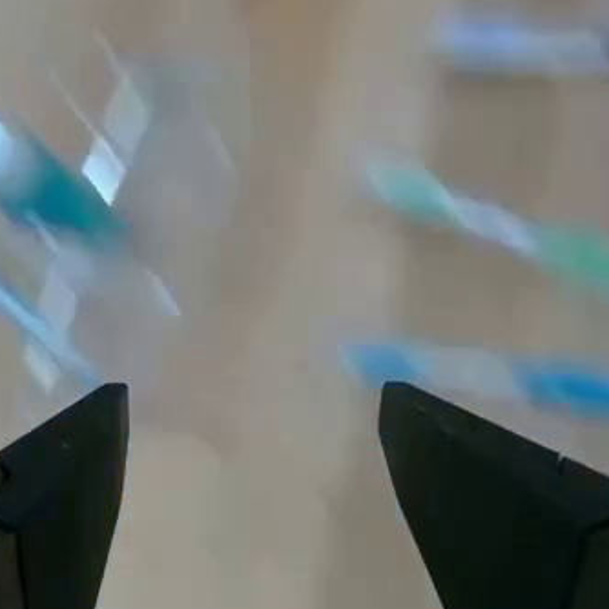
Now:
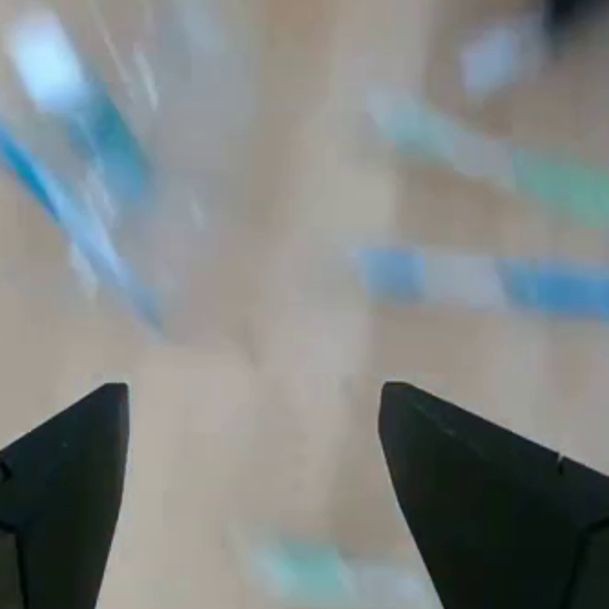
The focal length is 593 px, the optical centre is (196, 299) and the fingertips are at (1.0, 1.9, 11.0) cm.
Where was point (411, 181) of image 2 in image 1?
[415, 250]
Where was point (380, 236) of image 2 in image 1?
[376, 317]
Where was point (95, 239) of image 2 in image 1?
[46, 333]
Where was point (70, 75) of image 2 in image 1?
[15, 159]
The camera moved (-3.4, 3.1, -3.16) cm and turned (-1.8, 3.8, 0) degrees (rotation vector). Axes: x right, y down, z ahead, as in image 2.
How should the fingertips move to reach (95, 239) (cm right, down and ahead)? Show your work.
Same point in image 1: (46, 333)
Lens distortion: small
Corrected for the turn = (46, 333) rotated by (1.8, -3.8, 0) degrees = (4, 315)
Parallax in x = 4 − 95 = -91 px
Pixels from centre = 4 − 196 = -192 px
Depth = (focal length × move right − pixels from centre × move ahead) / parallax = (593 × (-3.4) − (-192) × (-3.16)) / (-91) = (-2016.2 − 606.72) / (-91) = -2622.92 / (-91) = 28.8 cm
Right of the camera = (x − centre x) × depth / focal length = (95 − 196) × 28.8 / 593 = -4.9 cm
Down from the camera = (y − centre y) × depth / focal length = (239 − 299) × 28.8 / 593 = -2.9 cm
Offset = (right, down, depth) − fingertips = (-4.9, -2.9, 28.8) − (1.0, 1.9, 11.0) = (-5.9, -4.8, 17.8) cm
Between the fingers? no
